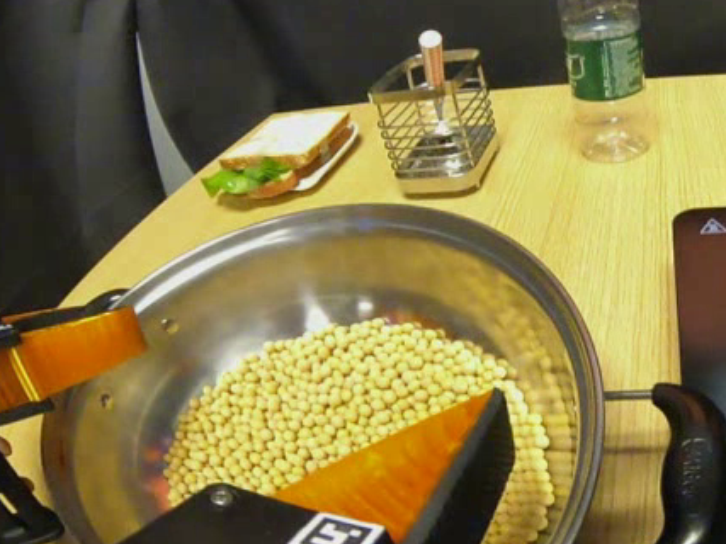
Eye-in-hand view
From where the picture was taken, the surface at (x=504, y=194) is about 41 cm away.
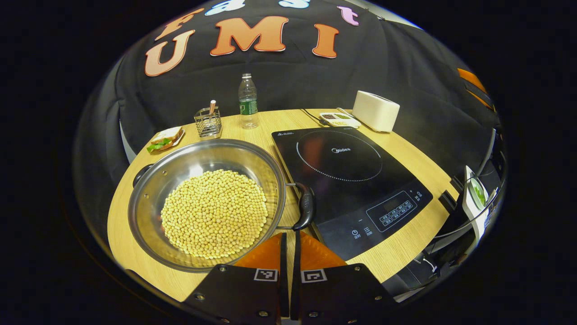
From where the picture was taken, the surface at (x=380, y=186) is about 22 cm away.
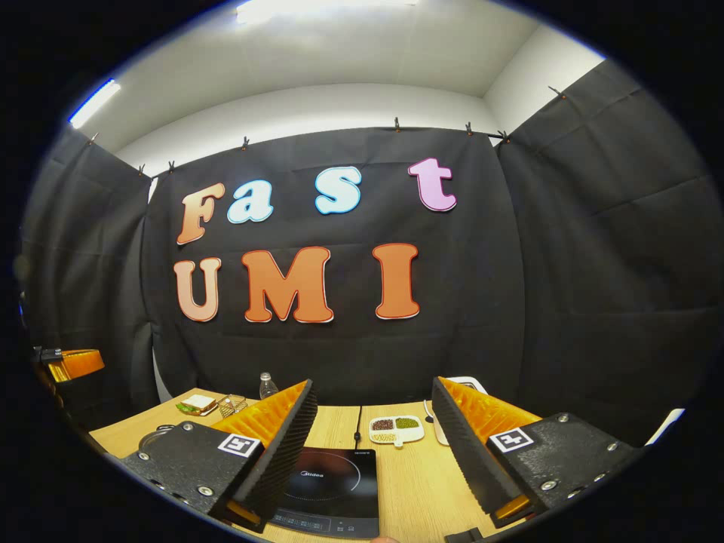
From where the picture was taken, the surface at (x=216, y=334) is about 83 cm away.
